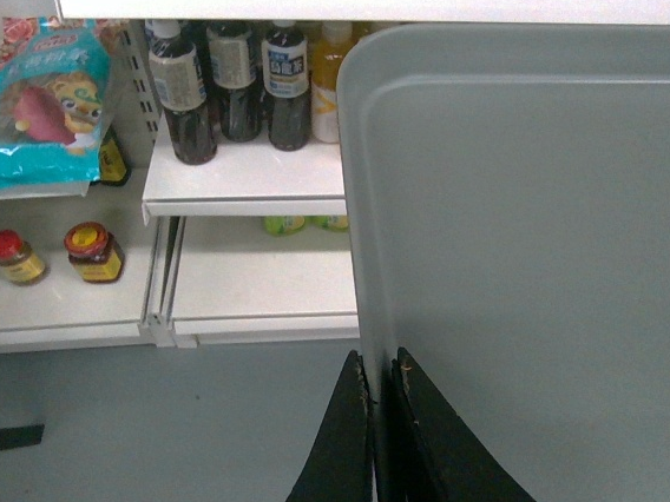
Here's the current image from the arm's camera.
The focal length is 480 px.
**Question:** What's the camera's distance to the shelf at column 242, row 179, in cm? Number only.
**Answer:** 72.7

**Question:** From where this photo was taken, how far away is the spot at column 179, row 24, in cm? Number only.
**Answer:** 61.0

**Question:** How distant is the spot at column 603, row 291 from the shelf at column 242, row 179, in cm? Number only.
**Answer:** 65.4

